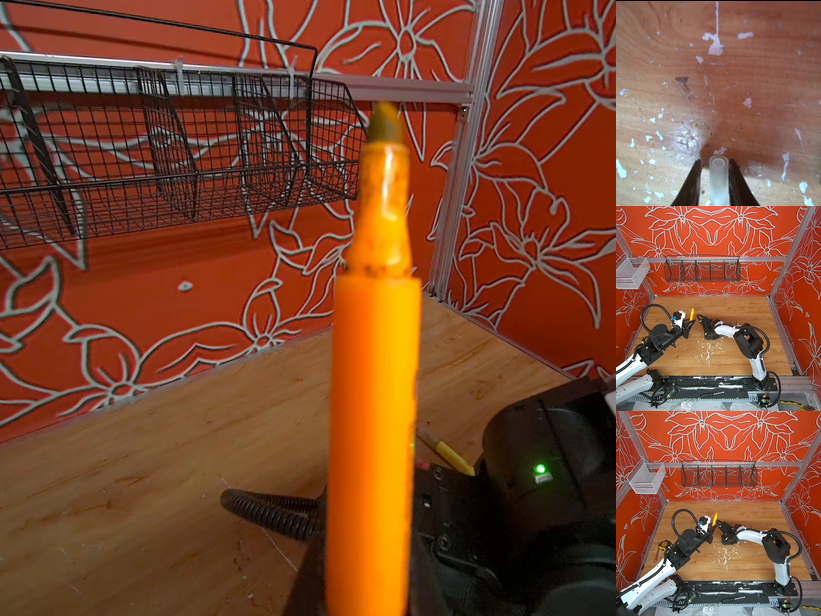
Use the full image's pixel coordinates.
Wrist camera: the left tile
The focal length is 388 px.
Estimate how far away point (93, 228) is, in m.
0.480
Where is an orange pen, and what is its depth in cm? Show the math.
Location: (372, 419)
Opposite edges: (330, 411), (416, 415)
Span in pixels = sqrt((416 - 330)^2 + (415 - 411)^2) = 86 px
True span ≈ 1.4 cm
Distance = focal length * true span / span in pixels = 388 * 1.4 / 86 = 6.3 cm
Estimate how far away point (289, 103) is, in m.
0.549
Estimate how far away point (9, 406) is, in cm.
50.4
